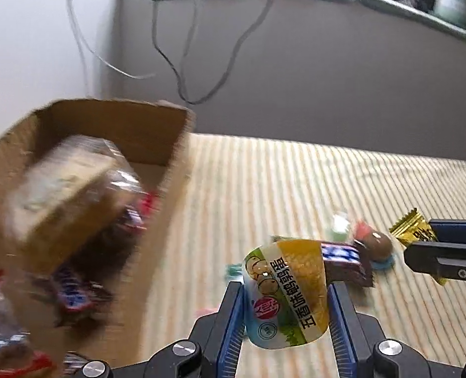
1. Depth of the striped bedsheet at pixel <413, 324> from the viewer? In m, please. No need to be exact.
Approximately 0.18 m.
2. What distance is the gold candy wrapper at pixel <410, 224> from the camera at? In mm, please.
Approximately 157 mm.
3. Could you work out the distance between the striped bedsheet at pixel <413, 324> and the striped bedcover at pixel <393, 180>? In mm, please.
Approximately 178 mm.
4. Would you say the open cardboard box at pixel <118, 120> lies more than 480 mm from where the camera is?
No.
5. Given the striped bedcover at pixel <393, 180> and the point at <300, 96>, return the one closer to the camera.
The striped bedcover at pixel <393, 180>.
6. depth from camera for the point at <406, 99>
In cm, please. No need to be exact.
Approximately 61 cm.
